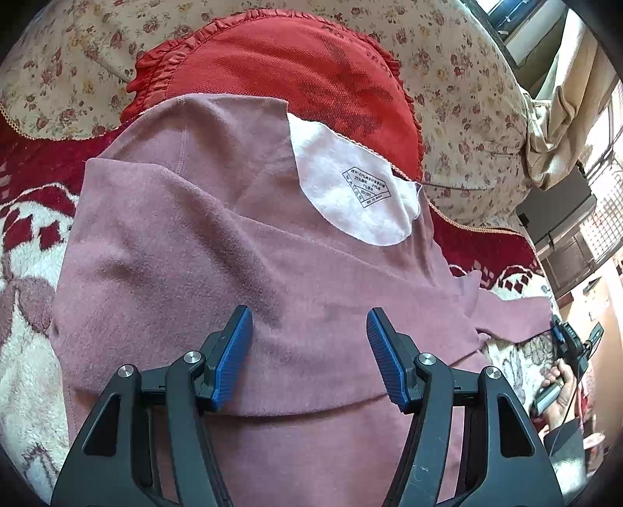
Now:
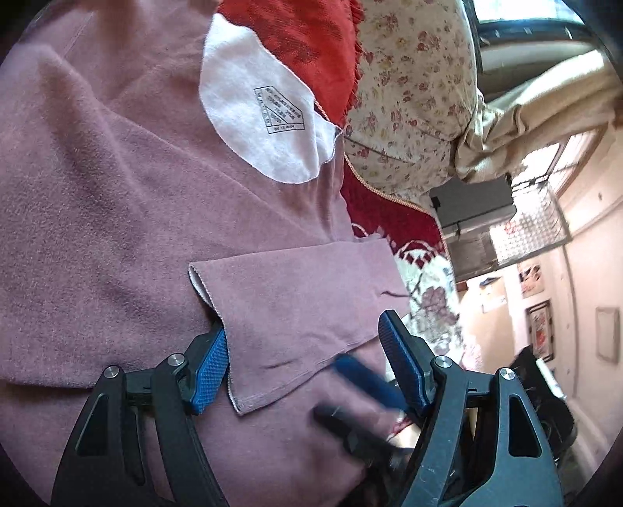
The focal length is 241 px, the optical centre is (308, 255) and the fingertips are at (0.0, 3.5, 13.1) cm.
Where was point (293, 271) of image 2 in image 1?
[404, 316]
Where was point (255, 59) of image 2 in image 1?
[334, 147]
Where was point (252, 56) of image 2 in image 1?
[331, 145]
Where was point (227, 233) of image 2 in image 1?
[350, 296]
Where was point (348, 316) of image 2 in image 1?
[448, 352]
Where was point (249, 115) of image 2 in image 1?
[345, 197]
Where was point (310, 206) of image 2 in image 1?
[411, 259]
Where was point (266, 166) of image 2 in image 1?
[368, 235]
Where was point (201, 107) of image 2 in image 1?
[306, 199]
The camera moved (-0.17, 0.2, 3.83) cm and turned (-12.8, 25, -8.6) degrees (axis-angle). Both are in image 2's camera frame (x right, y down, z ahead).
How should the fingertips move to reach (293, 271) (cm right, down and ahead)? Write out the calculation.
In image 1: (404, 316)
Lens distortion: small
Corrected for the turn = (404, 316) rotated by (12.8, -25, 8.6) degrees = (288, 263)
Parallax in y = 263 − 271 = -8 px, too small to triangulate
Depth by eye ≈ 17.6 cm
Right of the camera = (x − centre x) × depth / focal length = (293 − 308) × 17.6 / 241 = -1.1 cm
Down from the camera = (y − centre y) × depth / focal length = (271 − 255) × 17.6 / 241 = 1.2 cm
Offset = (right, down, depth) − fingertips = (-1.1, 1.2, 17.6) − (0.0, 3.5, 13.1) = (-1.1, -2.3, 4.5) cm
If I closed now, would that point be between the fingertips? no
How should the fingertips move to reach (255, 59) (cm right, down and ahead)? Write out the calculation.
In image 1: (334, 147)
Lens distortion: too large to triangulate
Depth by eye ≈ 12.2 cm
Right of the camera ≈ -3.7 cm
Down from the camera ≈ -13.5 cm
Offset = (right, down, depth) − fingertips = (-3.7, -13.5, 12.2) − (0.0, 3.5, 13.1) = (-3.7, -17.0, -0.9) cm
If I closed now, would that point be between the fingertips? no
